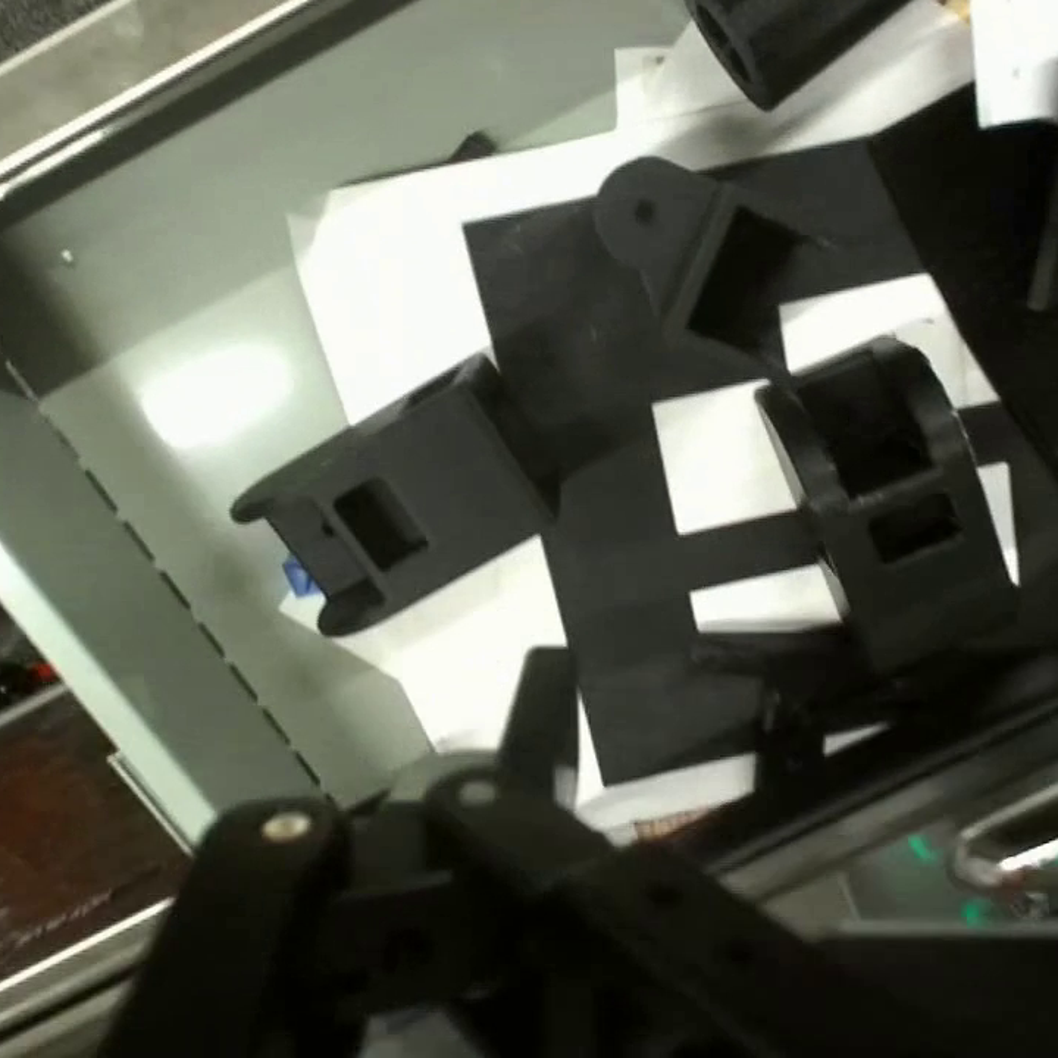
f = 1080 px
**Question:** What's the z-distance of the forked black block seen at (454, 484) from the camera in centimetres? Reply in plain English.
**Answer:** Looks like 27.7 cm.

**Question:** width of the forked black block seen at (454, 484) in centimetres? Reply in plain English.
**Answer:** It's about 6.6 cm across.

